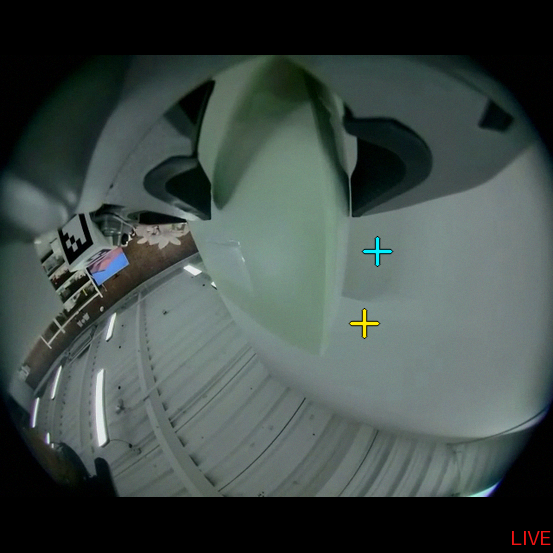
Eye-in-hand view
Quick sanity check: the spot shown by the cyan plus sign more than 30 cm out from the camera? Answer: no
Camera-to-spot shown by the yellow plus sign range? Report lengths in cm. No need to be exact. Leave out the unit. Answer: 20
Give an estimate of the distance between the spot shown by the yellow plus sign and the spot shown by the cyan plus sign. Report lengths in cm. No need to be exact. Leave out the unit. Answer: 14
